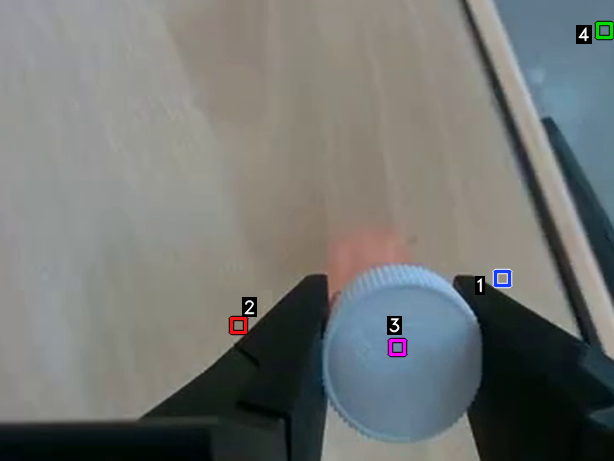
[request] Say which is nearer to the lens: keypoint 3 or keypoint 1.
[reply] Keypoint 3.
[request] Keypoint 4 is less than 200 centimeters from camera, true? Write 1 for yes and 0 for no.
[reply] 1
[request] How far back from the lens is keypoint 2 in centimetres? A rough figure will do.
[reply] Approximately 16 centimeters.
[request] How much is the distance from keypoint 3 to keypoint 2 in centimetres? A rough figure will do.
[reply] Approximately 8 centimeters.
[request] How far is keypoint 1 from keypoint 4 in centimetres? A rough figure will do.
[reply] Approximately 119 centimeters.
